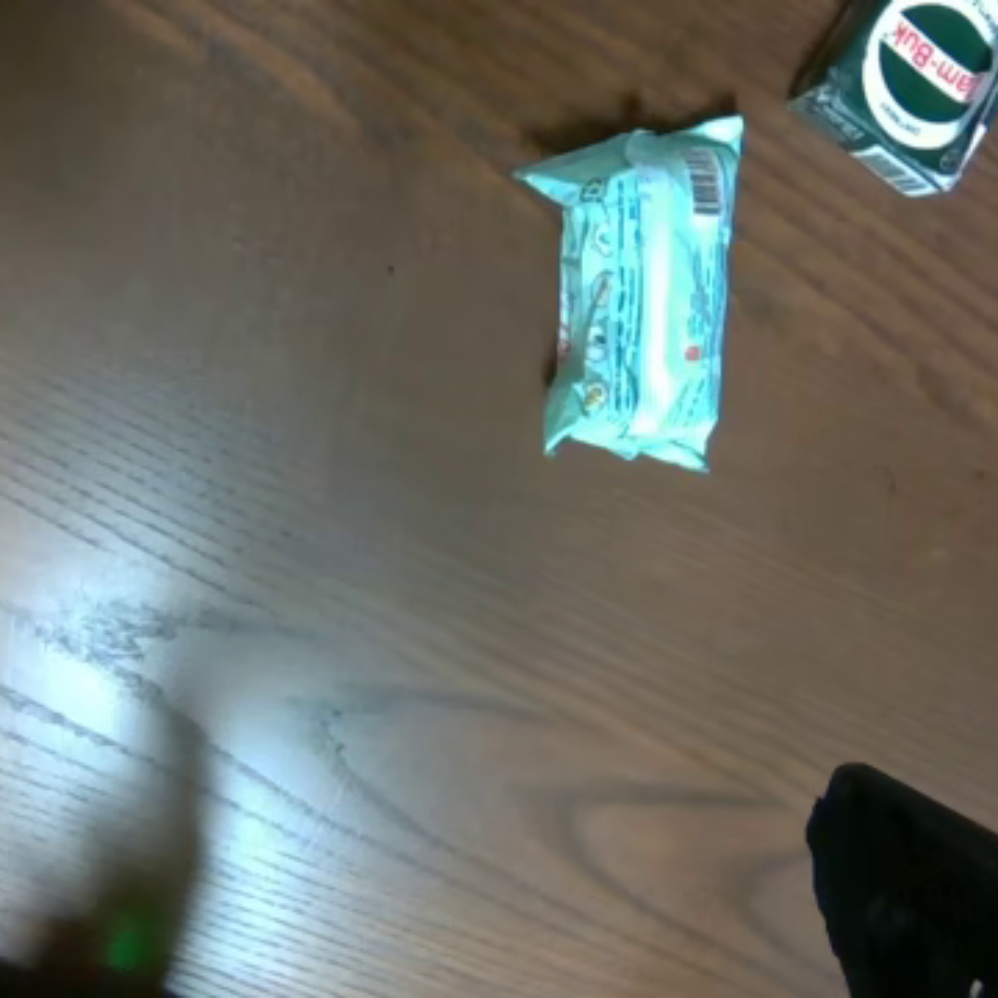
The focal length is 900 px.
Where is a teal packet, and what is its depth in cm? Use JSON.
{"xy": [644, 189], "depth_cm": 29.9}
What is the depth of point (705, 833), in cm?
39.7
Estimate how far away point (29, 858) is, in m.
0.38
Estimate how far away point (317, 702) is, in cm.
36.9
